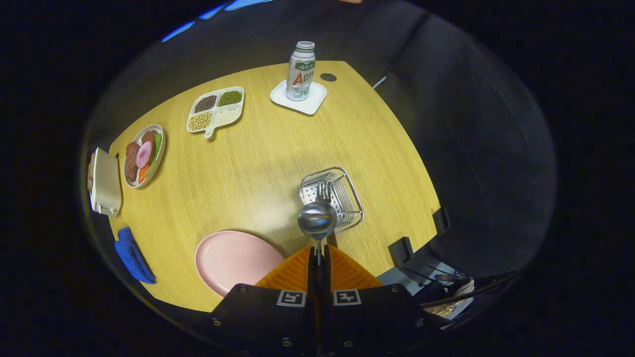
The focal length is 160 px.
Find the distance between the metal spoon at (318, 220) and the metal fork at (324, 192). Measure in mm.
Straight-line distance, the metal spoon at (318, 220) to the metal fork at (324, 192): 197 millimetres.
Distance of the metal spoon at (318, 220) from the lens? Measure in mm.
The depth at the metal spoon at (318, 220) is 131 millimetres.
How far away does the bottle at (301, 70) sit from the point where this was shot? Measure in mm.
In camera coordinates, the bottle at (301, 70) has a depth of 284 millimetres.
